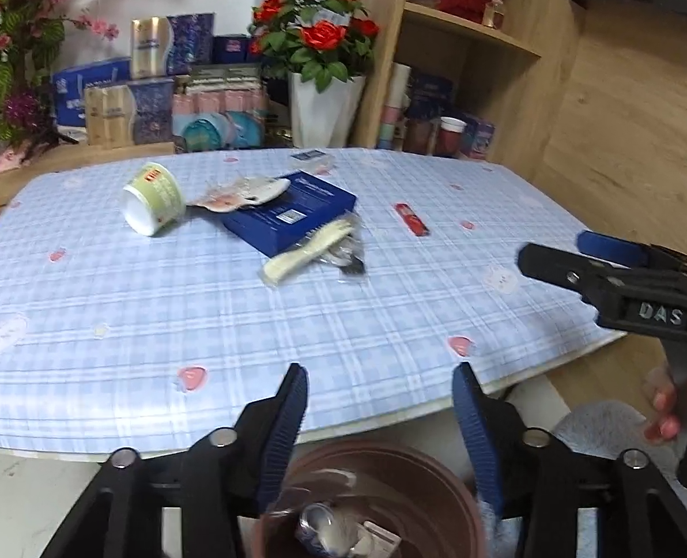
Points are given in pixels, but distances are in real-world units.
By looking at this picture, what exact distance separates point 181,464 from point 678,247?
0.89m

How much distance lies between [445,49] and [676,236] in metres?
0.87

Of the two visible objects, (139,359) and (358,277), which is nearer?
(139,359)

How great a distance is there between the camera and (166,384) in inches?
10.22

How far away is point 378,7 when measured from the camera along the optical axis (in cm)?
63.0

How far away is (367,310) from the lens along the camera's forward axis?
363 mm

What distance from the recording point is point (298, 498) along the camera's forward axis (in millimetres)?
440

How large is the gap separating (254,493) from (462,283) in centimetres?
39.7

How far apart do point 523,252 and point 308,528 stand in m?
0.49

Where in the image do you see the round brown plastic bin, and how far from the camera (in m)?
(455, 506), 0.357 m

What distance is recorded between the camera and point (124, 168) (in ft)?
1.89

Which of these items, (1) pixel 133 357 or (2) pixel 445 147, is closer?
(1) pixel 133 357

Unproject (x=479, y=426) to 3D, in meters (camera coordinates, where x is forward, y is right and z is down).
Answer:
(0.085, 0.036, 0.040)

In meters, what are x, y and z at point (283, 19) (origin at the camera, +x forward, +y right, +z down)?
(0.550, -0.129, -0.502)

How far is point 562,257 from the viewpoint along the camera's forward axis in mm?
150

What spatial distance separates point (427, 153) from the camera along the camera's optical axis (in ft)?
2.92

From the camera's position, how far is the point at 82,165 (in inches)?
25.49
